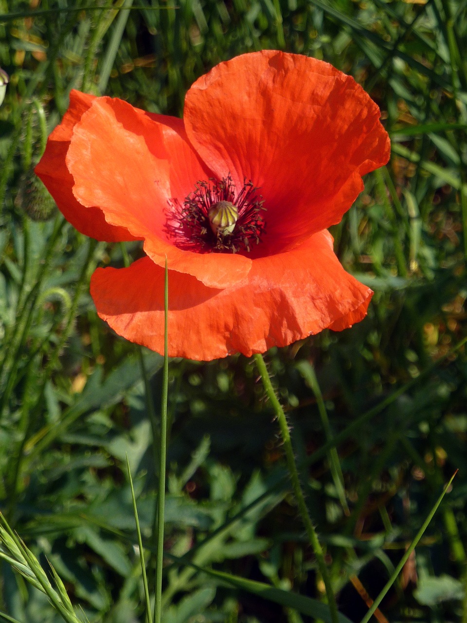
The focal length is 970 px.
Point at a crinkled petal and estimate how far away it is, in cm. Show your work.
Pixel: (235, 308)
Opposite edges: (98, 313), (369, 293)
Size in pixels = sqrt((369 - 98)^2 + (313 - 293)^2) = 272 px
Physical size ≈ 5.2 cm
Depth = focal length * physical size / size in pixels = 970 * 5.2 / 272 = 18.5 cm
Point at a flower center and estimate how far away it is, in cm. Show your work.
Pixel: (217, 218)
Opposite edges: (166, 227), (264, 209)
Size in pixels = sqrt((264 - 166)^2 + (227 - 209)^2) = 100 px
Physical size ≈ 2.3 cm
Depth = focal length * physical size / size in pixels = 970 * 2.3 / 100 = 22.3 cm
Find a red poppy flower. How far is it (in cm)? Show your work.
Pixel: (223, 202)
Opposite edges: (88, 235), (387, 145)
Size in pixels = sqrt((387 - 88)^2 + (235 - 145)^2) = 312 px
Physical size ≈ 6.5 cm
Depth = focal length * physical size / size in pixels = 970 * 6.5 / 312 = 20.2 cm
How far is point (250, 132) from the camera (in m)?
0.215
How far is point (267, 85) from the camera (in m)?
0.207
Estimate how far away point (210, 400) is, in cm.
29.1
